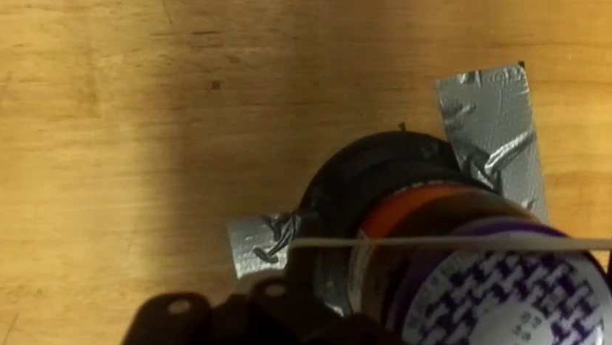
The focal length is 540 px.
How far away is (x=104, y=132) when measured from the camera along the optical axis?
0.258m

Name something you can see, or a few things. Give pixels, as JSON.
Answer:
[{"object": "rubber band", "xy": [482, 243]}]

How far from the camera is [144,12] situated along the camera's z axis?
25.1cm

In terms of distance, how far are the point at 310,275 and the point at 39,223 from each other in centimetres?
18.1

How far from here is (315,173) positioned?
265mm

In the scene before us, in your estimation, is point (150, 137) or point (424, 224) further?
point (150, 137)

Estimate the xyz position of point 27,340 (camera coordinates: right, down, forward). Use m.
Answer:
(-0.129, 0.078, 0.269)

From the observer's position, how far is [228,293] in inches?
10.69

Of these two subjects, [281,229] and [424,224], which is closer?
[424,224]

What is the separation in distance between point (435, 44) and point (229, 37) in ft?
0.324

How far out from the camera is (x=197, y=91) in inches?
10.14

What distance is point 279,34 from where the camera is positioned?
0.837ft

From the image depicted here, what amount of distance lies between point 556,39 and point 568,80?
0.073 feet

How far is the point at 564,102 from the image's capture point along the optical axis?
26.6cm

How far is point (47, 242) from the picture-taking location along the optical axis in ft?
0.866

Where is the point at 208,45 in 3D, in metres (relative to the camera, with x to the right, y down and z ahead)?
(-0.045, -0.059, 0.255)

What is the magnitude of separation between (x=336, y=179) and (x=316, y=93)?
1.70 inches
